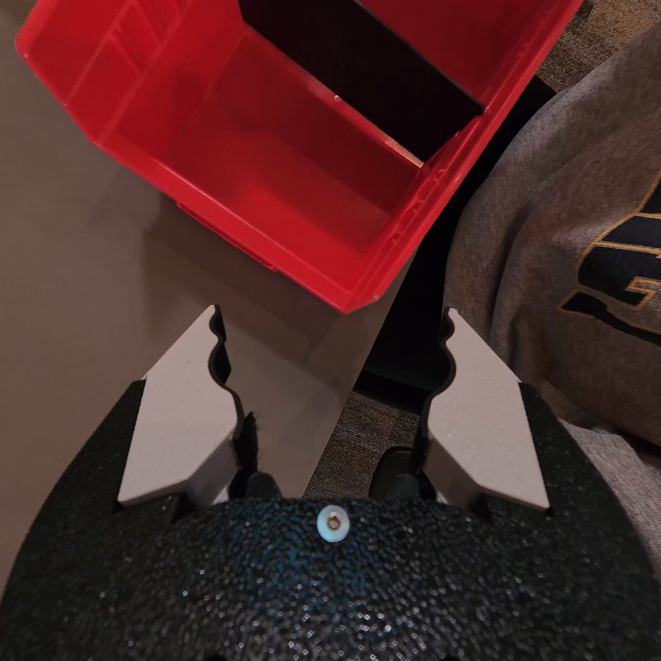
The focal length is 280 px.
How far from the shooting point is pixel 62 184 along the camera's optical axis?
22.9 cm

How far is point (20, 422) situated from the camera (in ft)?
0.79

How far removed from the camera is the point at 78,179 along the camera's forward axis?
0.23 meters

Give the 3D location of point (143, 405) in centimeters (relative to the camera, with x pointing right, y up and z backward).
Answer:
(-5.1, -2.1, -7.6)

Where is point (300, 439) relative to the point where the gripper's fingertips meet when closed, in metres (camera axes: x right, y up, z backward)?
(-0.029, -0.118, -0.111)

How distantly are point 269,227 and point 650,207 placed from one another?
289 millimetres

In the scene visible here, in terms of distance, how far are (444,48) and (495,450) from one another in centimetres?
33.1

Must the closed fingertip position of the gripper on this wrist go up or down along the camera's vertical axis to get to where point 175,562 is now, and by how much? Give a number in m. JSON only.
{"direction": "down", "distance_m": 0.053}

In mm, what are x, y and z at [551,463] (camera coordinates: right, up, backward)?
(50, -30, -63)

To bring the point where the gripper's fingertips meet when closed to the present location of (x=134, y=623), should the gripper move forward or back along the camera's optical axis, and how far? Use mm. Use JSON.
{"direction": "back", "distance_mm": 113}

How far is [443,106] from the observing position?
0.605ft

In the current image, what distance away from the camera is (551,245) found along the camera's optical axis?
0.737 feet

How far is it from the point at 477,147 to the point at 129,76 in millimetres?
218

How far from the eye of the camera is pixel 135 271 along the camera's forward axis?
0.24m

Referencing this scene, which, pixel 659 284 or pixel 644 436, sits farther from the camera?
pixel 644 436

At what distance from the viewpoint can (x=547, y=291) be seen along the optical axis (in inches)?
9.46

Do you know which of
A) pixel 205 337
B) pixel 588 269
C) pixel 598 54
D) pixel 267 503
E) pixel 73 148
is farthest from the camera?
pixel 598 54

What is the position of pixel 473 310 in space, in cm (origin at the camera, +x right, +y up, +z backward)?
(15.0, 2.1, -29.1)

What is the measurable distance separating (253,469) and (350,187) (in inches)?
10.71

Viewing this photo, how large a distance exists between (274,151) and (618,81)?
0.938 ft

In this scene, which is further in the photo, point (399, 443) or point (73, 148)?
point (399, 443)

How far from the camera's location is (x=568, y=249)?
0.21 m

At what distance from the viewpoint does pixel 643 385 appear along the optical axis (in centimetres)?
20.7

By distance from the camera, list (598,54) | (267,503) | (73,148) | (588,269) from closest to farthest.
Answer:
(267,503)
(588,269)
(73,148)
(598,54)

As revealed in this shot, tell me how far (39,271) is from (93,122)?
140 millimetres

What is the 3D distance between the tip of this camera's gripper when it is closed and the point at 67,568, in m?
0.13

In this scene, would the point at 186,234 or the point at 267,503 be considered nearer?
the point at 267,503
